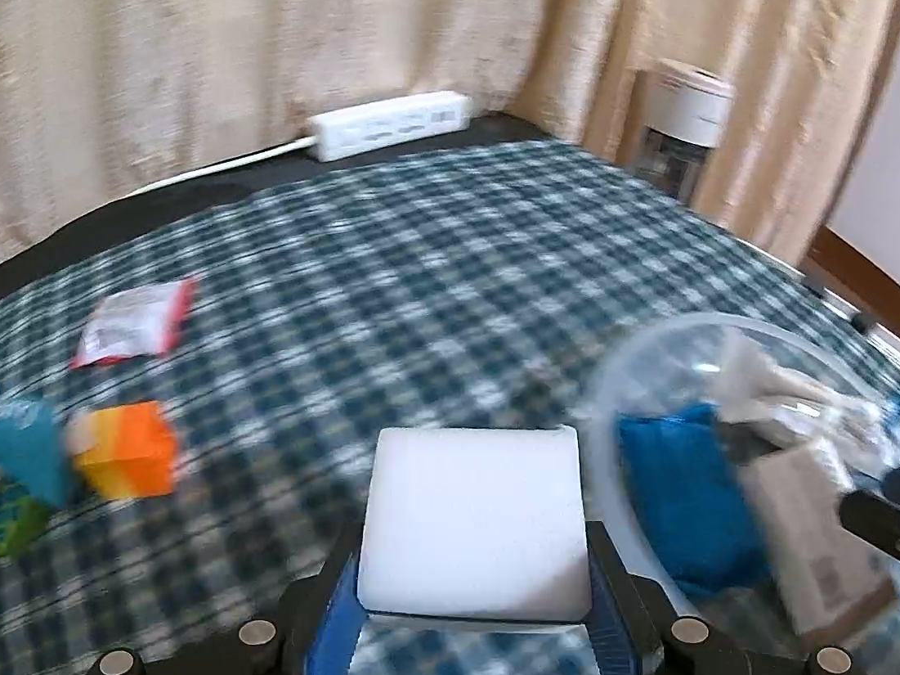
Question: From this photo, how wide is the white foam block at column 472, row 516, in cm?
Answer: Best guess: 4.9 centimeters.

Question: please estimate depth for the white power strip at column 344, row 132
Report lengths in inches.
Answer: Roughly 17.1 inches from the viewpoint.

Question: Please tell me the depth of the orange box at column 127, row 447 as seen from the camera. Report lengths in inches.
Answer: Roughly 7.1 inches.

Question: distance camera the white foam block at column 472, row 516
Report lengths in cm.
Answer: Roughly 10.8 centimeters from the viewpoint.

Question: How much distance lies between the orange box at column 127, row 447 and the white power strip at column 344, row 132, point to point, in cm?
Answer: Close to 38.4 centimeters.

